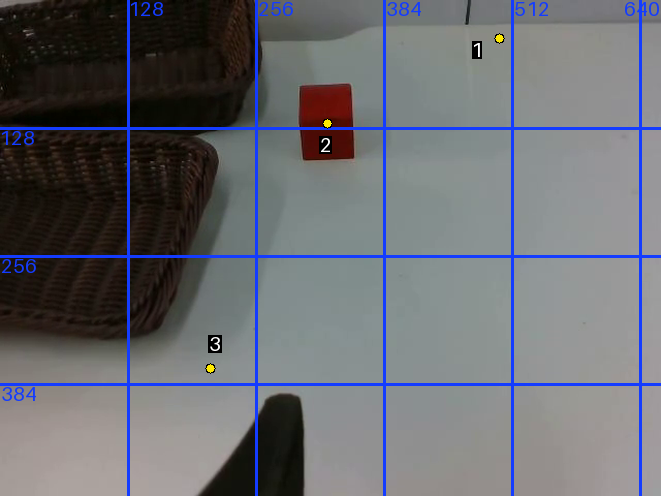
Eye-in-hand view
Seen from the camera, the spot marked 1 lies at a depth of 704 mm.
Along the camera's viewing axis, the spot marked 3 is 454 mm out.
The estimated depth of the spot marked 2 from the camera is 558 mm.
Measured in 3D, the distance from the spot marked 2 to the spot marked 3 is 241 mm.
